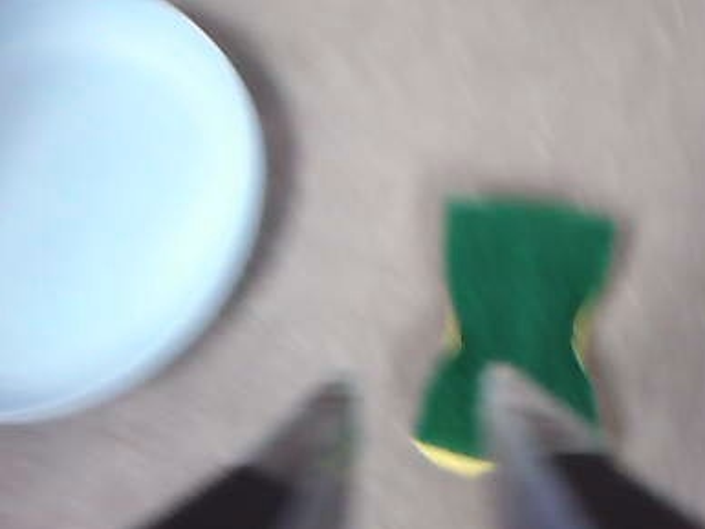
> Given the spot at column 222, row 103 and the sponge at pixel column 520, row 317, return the one closer to the camera. Reply in plain English.
The nearer one is the sponge at pixel column 520, row 317.
> Determine whether the spot at column 570, row 462 or the plate at pixel column 35, row 189 is closer to the camera. Reply in plain English.
The spot at column 570, row 462 is in front.
> Checking: how far is the spot at column 682, row 172 from my camera right now, in mm? Reply in plain English.
Around 340 mm.
